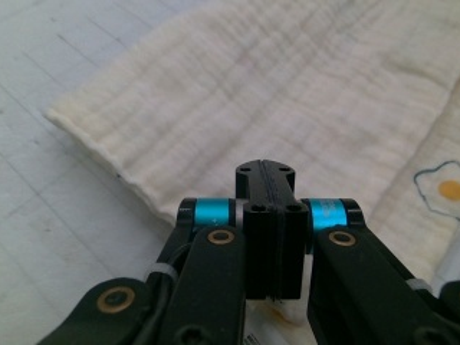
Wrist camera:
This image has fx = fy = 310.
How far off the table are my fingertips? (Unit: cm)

~1.5 cm

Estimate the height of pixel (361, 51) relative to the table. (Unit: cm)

~0.0 cm

